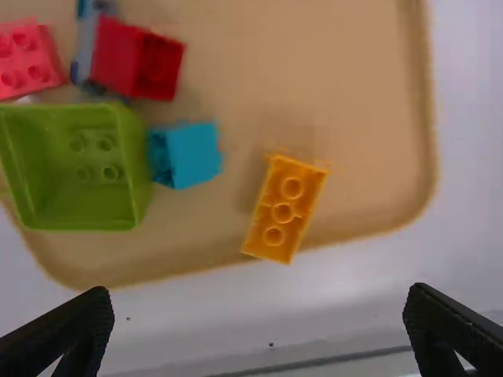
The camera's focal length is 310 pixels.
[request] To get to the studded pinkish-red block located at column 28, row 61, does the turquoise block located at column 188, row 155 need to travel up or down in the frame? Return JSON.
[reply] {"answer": "up"}
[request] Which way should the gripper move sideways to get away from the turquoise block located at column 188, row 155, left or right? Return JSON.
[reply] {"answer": "right"}
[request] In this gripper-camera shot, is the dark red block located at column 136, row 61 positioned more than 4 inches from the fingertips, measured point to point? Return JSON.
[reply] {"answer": true}
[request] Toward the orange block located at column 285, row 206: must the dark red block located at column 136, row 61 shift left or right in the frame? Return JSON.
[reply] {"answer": "right"}
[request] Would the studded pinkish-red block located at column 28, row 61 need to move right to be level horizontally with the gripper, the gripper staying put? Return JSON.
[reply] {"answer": true}
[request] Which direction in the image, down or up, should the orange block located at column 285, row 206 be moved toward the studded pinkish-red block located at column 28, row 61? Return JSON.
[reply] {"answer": "up"}
